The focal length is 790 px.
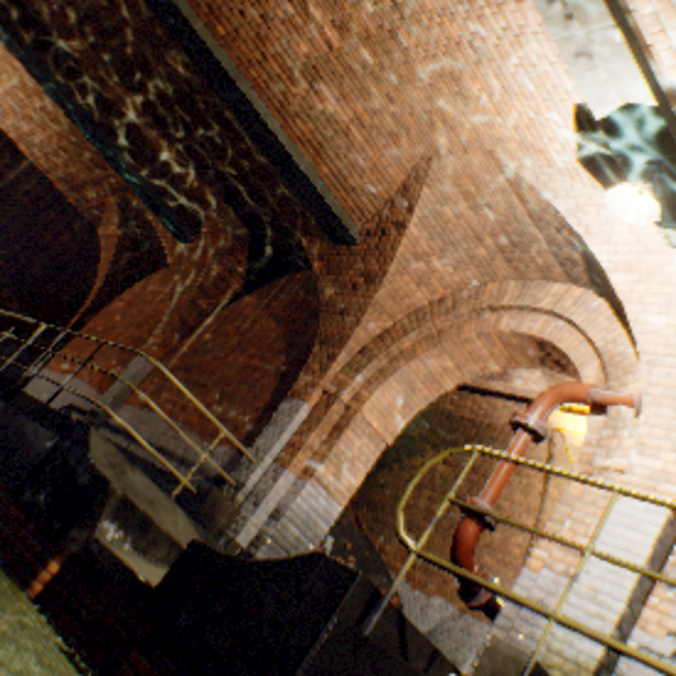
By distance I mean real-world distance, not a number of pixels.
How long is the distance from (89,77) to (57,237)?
632 centimetres

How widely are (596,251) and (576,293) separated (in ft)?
4.06

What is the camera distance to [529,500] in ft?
44.3

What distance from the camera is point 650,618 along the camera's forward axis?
626cm

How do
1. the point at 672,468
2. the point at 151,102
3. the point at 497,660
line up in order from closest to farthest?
the point at 497,660
the point at 672,468
the point at 151,102

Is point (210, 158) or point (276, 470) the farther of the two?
point (210, 158)

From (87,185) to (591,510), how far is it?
13555 millimetres

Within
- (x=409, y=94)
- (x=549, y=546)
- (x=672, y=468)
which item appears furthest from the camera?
(x=409, y=94)

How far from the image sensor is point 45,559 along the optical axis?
736 centimetres

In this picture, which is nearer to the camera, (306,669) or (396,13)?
(306,669)

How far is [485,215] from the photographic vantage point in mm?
9214

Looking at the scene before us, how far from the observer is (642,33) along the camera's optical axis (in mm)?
5631

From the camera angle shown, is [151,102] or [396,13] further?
[151,102]

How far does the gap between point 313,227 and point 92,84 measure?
4.63 m

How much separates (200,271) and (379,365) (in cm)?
531

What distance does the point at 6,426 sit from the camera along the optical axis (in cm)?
1004

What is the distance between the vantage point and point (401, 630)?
17.0 ft

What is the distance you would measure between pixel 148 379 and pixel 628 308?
360 inches

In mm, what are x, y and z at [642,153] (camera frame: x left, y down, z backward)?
(-2510, -1556, -6382)

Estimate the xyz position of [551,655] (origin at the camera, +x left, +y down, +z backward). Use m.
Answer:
(-1.59, 2.30, -6.32)

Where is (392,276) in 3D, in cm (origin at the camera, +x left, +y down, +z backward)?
(-70, -87, -1030)

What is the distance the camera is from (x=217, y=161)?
12362 millimetres

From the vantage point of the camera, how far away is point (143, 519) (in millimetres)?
7669
